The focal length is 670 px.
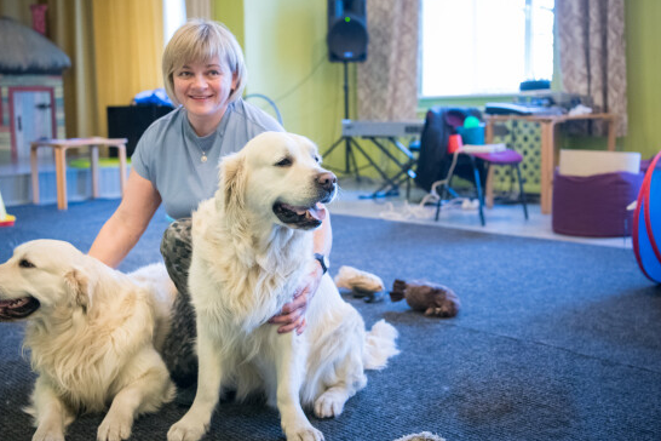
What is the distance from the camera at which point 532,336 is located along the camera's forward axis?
7.47ft

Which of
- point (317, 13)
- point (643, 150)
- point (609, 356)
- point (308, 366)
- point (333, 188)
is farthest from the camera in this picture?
point (317, 13)

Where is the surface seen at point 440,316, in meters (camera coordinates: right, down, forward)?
(0.41, 0.36, 2.51)

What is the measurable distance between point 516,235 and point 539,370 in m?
2.25

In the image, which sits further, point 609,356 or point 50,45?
point 50,45

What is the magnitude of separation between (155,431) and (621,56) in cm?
456

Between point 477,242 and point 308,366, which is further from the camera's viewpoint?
point 477,242

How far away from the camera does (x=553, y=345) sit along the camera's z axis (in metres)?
2.18

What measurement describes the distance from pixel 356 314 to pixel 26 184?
4.95 meters

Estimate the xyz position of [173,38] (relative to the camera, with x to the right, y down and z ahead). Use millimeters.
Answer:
(-435, -505, 1825)

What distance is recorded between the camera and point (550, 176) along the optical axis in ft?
16.0

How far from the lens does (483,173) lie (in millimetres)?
5133

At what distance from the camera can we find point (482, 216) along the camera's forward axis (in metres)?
4.55

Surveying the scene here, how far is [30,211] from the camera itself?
17.3 feet

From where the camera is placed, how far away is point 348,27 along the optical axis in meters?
6.36

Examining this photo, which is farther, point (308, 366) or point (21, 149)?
point (21, 149)

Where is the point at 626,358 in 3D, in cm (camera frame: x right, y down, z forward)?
(90, 42, 206)

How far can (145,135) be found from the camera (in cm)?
194

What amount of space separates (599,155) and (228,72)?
2.90 meters

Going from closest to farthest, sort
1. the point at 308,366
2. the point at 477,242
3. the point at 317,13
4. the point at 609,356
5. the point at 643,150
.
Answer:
the point at 308,366 < the point at 609,356 < the point at 477,242 < the point at 643,150 < the point at 317,13

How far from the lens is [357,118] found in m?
7.10

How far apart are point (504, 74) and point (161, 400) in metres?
5.10

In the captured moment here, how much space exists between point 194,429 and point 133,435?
0.51ft
